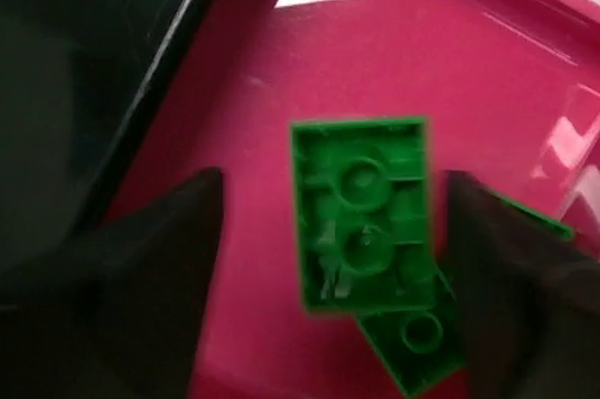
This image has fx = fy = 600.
More than 0.015 m wide: is that true of the dark green brick? (Y/N) -> Y
how long is the dark green brick -> 0.045 m.
Which is nearest the camera out of the drawer and the dark green brick? -> Pretty sure it's the dark green brick.
